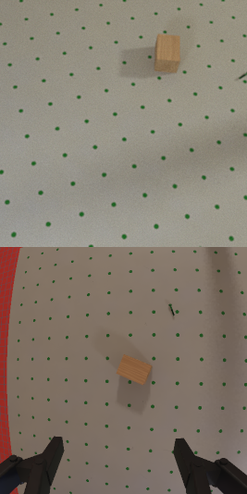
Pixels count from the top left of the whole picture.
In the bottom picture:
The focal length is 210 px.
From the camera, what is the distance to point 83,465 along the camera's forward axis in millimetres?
379

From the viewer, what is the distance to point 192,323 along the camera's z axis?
0.336m

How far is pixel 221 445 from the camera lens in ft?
1.064

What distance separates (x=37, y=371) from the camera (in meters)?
0.400

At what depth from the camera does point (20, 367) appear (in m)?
0.409

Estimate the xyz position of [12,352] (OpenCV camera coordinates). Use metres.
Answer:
(-0.242, -0.041, 0.415)

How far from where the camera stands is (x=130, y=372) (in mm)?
331

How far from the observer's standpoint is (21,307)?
410 mm

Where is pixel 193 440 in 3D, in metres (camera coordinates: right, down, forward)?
(0.122, 0.121, 0.335)

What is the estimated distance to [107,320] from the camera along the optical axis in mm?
368

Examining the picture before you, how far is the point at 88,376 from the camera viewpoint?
37.6 centimetres
